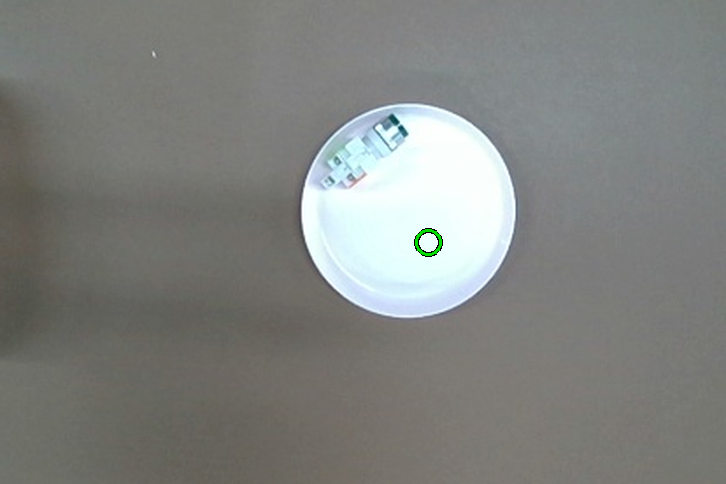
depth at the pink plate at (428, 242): 60.6 cm
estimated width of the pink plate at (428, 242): 18.6 cm
